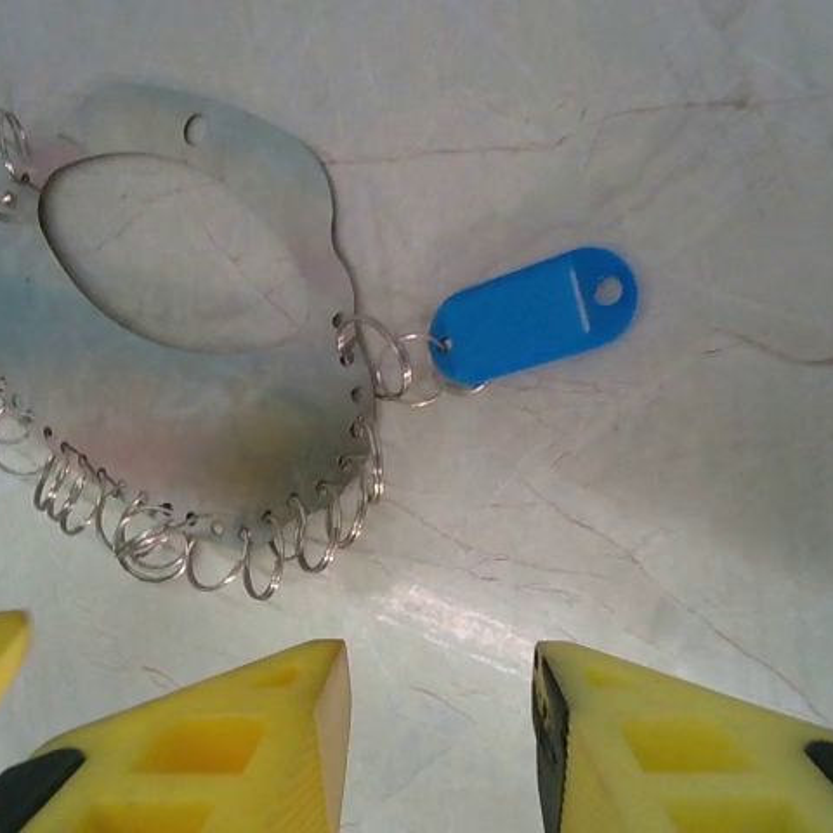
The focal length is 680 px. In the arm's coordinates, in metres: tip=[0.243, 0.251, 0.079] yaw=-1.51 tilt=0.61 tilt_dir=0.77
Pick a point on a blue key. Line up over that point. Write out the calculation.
Blue key: at (533, 316)
Where the gripper would land: (564, 570)
Error right in the image ~ -0.005 m
Error up in the image ~ 0.057 m
Image right, in the arm's axes = (cos(yaw), sin(yaw)) = (cos(-1.51), sin(-1.51)) = (0.061, -0.998)
Image up, in the arm's axes = (-sin(yaw), cos(yaw)) = (0.998, 0.061)
Move = error right * image right + error up * image up = -0.005 * (0.061, -0.998) + 0.057 * (0.998, 0.061) = (0.057, 0.008) m
New position = tip + move = (0.243, 0.251) + (0.057, 0.008) = (0.300, 0.259) m
Distance to move = sqrt(0.057**2 + 0.008**2) = 0.058 m
Lined up to begin with (within 0.02 m)? 0.058 >= 0.02, so no
